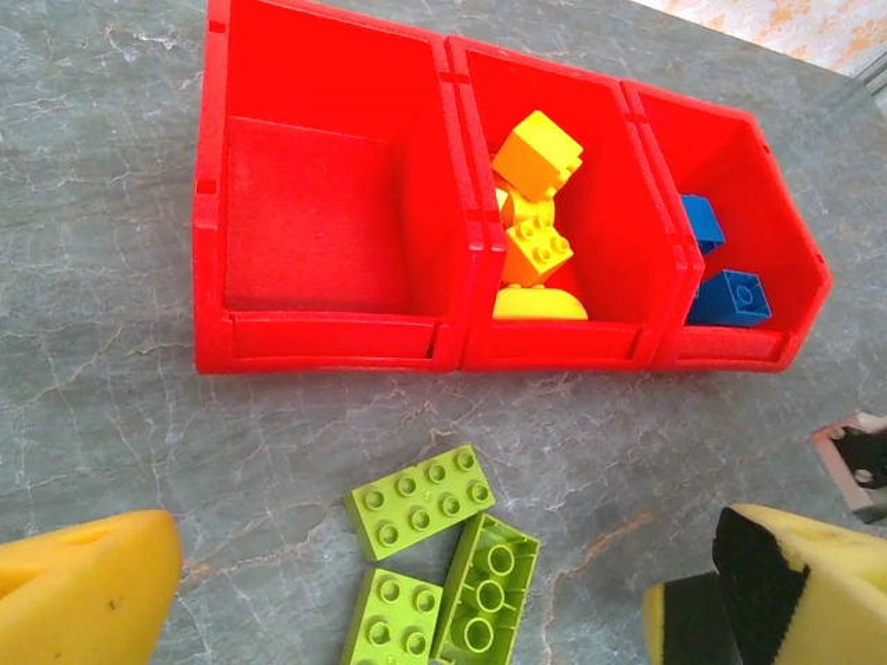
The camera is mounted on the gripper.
Between the lime green lego at (x=398, y=606) and the blue brick at (x=707, y=229), the one that comes first in depth is the lime green lego.
The breadth of the green brick at (x=408, y=506) is about 0.031 m.
Physically, the green brick at (x=408, y=506) is about 0.065 m in length.
